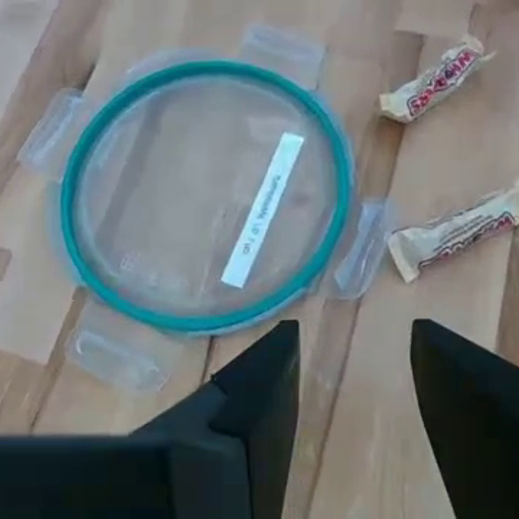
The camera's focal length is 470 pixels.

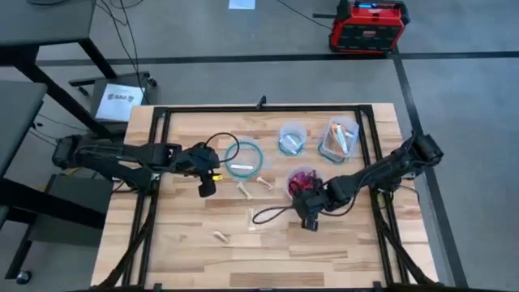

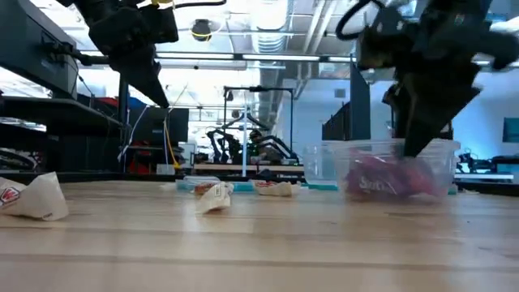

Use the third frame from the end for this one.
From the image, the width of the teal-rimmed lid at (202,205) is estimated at 16.7 cm.
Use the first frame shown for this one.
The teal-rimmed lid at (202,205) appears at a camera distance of 27.8 cm.
